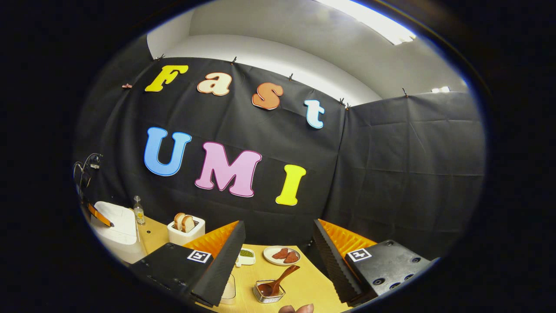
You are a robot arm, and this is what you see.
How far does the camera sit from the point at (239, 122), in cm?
~79.7 centimetres
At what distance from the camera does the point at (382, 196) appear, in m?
~0.684 metres
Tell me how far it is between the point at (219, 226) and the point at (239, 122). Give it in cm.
~73.4 centimetres
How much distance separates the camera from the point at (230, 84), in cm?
~78.8 centimetres
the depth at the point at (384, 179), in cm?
~71.2 centimetres
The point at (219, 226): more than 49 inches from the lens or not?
No
